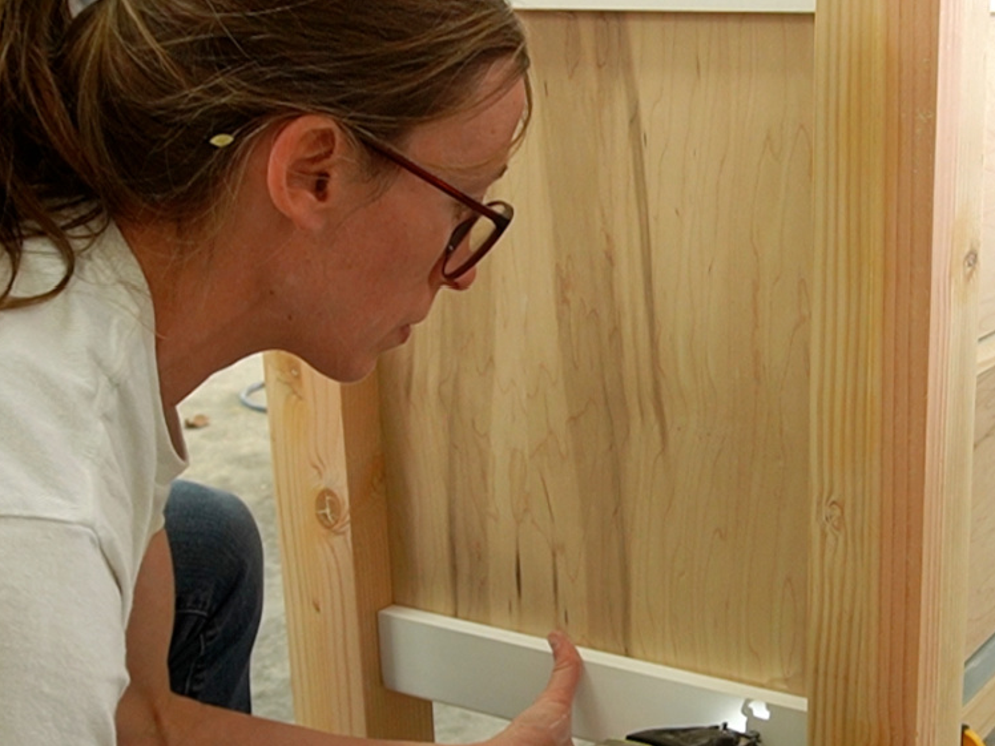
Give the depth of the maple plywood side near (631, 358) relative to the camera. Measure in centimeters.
192.0 centimeters.
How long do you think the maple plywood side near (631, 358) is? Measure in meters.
0.541 meters.
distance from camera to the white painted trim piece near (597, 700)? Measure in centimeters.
202.3 centimeters.
